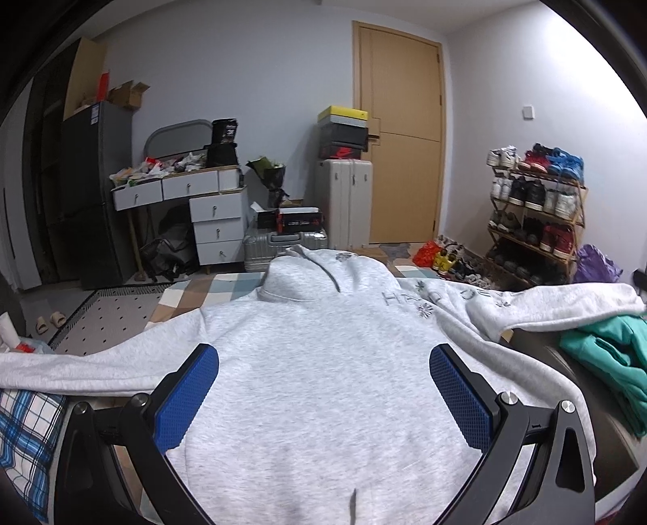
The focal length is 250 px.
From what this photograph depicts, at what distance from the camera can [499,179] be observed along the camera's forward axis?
1.168 m

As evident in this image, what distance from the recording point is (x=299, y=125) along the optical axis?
5.282 feet

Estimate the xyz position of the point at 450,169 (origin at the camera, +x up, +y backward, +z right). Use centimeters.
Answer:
(97.5, -198.5, 114.5)

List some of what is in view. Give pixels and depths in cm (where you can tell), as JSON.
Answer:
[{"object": "teal folded garment", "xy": [607, 368]}, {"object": "dark fridge", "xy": [93, 194]}, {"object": "white upright suitcase", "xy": [344, 201], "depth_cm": 146.0}, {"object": "wooden shoe rack", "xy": [533, 218], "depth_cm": 105.5}, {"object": "light grey hooded sweatshirt", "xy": [316, 383], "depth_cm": 32.0}, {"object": "tan wooden door", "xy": [400, 133], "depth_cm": 180.5}]

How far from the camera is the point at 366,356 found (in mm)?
366

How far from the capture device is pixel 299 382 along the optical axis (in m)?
0.321

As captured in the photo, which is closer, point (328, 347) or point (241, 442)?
point (241, 442)

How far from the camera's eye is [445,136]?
6.084 ft

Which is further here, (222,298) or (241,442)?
(222,298)

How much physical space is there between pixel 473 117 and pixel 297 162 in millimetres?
1541

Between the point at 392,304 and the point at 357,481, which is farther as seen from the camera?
the point at 392,304

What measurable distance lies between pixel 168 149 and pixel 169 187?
495 mm

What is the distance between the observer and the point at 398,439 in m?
0.232

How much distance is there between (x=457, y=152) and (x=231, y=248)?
2.043 meters

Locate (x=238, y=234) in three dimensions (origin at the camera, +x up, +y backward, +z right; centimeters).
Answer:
(24.5, -144.9, -54.3)

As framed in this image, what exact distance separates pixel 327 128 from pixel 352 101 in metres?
0.483

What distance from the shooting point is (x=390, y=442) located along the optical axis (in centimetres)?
23.0

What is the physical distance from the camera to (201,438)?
0.207 metres
